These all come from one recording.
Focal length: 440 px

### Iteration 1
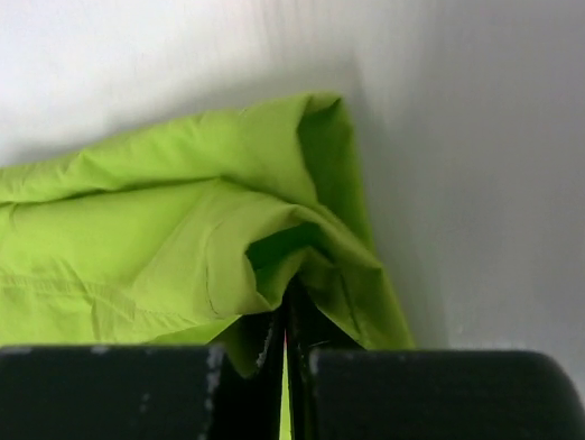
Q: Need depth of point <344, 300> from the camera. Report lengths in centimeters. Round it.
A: about 15 cm

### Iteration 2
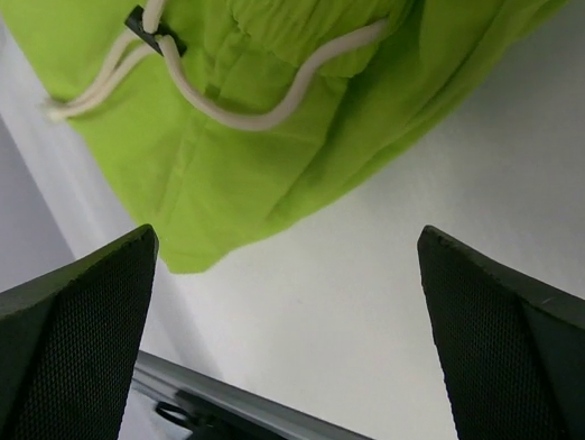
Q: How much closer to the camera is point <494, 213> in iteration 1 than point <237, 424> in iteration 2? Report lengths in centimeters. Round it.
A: 27 cm
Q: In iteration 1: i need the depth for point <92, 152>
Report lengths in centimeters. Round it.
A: about 19 cm
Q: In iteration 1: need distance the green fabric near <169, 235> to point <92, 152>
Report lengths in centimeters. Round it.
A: about 5 cm
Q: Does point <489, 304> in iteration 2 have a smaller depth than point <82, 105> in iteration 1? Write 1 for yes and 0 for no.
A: 1
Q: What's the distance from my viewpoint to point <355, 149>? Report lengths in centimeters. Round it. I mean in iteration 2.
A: about 17 cm
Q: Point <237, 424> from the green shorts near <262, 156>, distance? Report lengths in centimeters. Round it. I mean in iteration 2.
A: about 29 cm
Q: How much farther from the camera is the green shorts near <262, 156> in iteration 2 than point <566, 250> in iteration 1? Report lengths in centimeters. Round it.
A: 7 cm
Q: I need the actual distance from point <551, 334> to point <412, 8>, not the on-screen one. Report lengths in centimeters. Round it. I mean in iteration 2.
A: about 11 cm
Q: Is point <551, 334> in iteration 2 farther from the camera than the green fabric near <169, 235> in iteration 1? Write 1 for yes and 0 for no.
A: 0
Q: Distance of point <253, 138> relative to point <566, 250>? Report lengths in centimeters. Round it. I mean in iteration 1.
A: about 10 cm
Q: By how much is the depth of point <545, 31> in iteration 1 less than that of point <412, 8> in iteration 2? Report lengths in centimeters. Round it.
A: 4 cm
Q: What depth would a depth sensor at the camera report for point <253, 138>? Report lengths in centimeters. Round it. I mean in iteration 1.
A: about 14 cm
